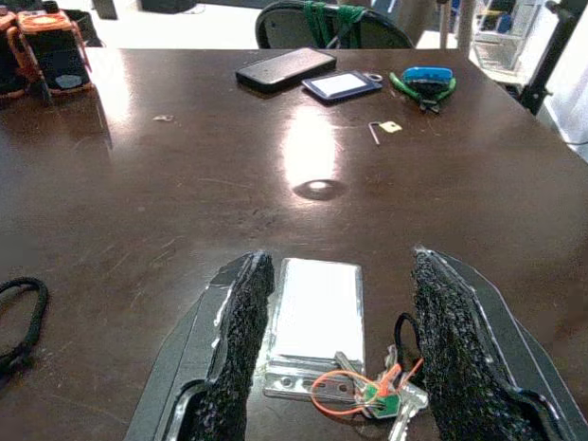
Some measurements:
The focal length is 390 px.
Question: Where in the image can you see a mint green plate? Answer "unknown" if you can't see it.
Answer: unknown

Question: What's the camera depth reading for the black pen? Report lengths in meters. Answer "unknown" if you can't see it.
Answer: unknown

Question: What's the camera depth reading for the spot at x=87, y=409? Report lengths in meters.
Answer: 0.221 m

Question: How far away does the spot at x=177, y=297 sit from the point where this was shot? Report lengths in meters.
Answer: 0.281 m

